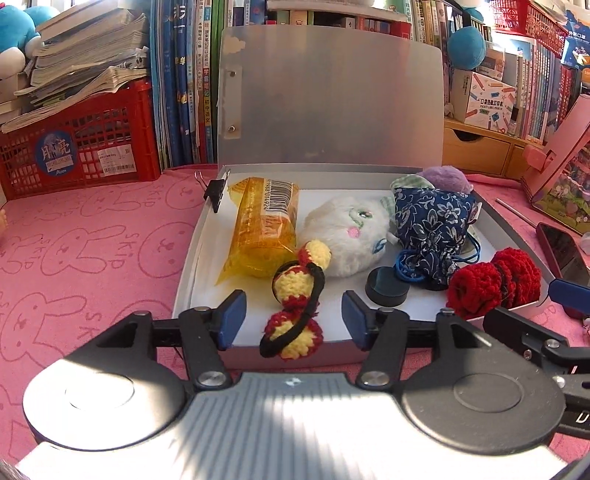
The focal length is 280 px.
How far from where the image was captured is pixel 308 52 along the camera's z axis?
311mm

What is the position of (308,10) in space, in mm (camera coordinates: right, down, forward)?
(20, -307, 291)

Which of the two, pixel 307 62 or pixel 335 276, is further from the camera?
pixel 307 62

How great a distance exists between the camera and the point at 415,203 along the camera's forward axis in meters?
0.22

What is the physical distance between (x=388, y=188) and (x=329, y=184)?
0.08 meters

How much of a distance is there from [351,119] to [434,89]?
0.14 metres

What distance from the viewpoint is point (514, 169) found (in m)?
0.41

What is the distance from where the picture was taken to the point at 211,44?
0.29 metres

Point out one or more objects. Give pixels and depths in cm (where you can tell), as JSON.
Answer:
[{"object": "yellow-and-red crochet hair tie", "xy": [295, 295]}, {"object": "raised box lid", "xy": [332, 100], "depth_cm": 33.6}, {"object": "white plush", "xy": [347, 236], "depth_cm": 19.7}, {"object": "yellow packet", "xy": [264, 225], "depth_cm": 19.0}, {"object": "open grey box", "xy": [186, 266], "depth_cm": 17.5}, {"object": "black cap", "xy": [385, 286], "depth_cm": 19.2}]

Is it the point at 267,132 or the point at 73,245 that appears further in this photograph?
the point at 267,132

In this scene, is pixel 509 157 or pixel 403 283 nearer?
pixel 403 283

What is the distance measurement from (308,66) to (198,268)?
0.29 metres

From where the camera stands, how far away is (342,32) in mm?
301

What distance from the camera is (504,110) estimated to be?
358 millimetres

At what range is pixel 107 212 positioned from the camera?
283mm

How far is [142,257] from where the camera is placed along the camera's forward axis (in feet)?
0.74

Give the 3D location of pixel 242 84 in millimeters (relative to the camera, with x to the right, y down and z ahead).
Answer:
(-66, -188, 314)

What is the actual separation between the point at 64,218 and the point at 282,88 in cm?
33.7
